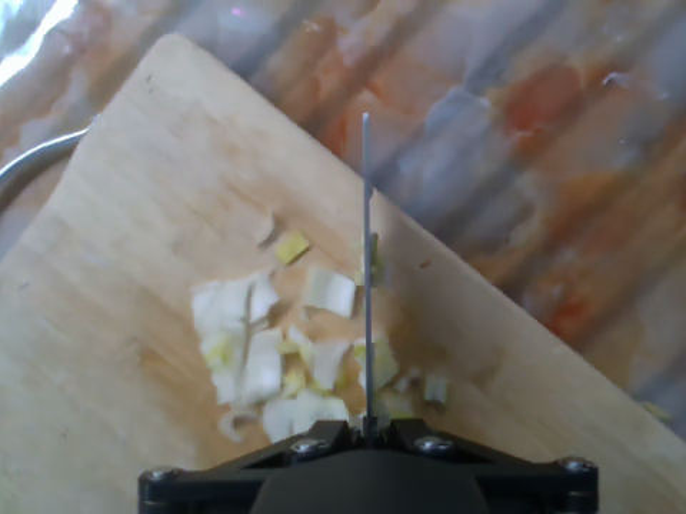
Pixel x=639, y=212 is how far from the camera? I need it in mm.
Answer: approximately 290 mm
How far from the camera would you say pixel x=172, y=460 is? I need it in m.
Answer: approximately 0.299 m
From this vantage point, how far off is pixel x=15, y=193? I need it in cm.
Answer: approximately 31.4 cm
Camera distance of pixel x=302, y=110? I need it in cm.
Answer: approximately 30.1 cm
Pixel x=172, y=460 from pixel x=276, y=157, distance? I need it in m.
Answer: approximately 0.144 m
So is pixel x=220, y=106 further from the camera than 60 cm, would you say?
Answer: nope
